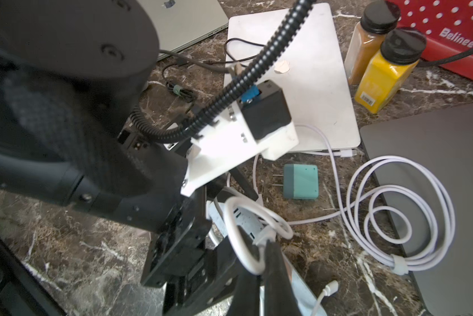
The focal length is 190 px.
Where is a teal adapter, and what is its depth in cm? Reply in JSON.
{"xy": [300, 175], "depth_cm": 25.3}
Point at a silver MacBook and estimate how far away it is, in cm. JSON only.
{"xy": [180, 4], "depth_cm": 45.9}
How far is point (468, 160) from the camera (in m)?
0.24
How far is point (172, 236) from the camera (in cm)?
12.1
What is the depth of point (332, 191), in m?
0.27
